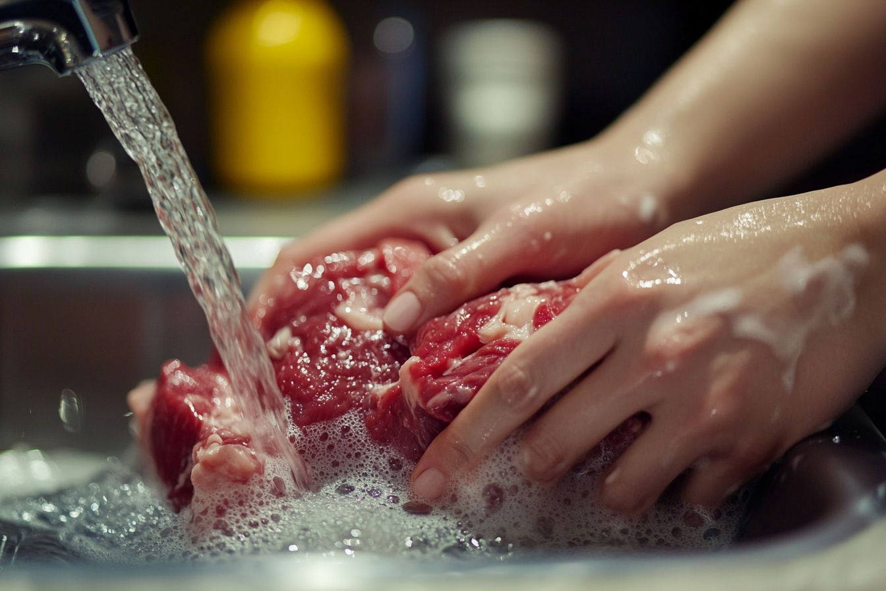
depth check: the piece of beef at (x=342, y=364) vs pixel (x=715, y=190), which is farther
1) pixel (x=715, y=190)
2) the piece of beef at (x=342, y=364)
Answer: 1
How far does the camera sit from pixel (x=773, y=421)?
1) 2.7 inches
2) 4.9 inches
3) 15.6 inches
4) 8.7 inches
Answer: 3
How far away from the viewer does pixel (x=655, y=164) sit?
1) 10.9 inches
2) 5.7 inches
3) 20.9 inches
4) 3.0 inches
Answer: 3
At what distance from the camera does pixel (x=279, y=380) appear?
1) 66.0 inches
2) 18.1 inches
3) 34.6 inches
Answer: 2
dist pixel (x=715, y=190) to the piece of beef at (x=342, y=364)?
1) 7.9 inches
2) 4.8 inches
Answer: 1
